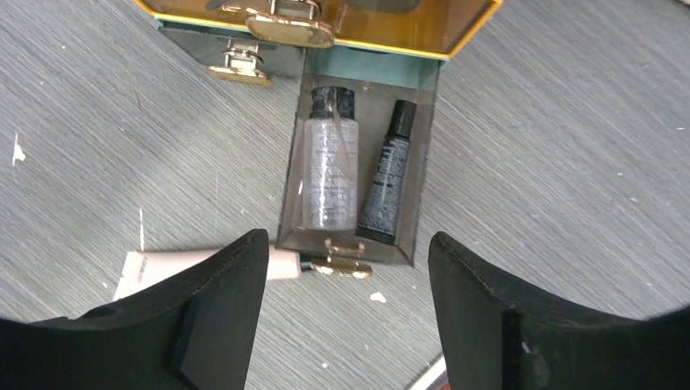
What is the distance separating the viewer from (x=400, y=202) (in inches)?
10.83

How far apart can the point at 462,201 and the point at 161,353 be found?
9.99 inches

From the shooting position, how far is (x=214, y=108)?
0.952 ft

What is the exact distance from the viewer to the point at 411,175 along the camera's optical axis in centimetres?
27.8

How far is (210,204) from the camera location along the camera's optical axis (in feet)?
0.956

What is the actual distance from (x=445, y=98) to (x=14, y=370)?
0.933ft

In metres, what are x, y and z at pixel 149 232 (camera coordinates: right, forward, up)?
(-0.141, 0.292, -0.027)

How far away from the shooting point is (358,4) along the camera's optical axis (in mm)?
168

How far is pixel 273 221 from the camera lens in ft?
0.959

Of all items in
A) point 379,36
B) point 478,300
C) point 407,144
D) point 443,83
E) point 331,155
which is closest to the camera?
point 478,300

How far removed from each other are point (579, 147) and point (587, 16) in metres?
0.097

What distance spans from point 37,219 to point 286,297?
18.8 cm

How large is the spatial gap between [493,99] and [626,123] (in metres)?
0.102

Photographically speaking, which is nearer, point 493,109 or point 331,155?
point 331,155

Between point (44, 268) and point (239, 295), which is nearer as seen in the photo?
point (239, 295)

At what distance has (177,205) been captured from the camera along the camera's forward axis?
0.291 meters

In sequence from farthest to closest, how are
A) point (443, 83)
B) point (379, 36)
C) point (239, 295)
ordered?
point (443, 83) > point (379, 36) > point (239, 295)

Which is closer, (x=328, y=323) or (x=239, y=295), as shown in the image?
(x=239, y=295)

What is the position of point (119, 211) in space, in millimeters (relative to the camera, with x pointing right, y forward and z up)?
(-162, 291, -12)

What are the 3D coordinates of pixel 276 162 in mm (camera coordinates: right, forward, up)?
(-49, 292, 24)

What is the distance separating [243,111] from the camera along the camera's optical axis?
290 mm

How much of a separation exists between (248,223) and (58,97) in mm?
164

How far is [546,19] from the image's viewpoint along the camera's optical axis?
289 mm
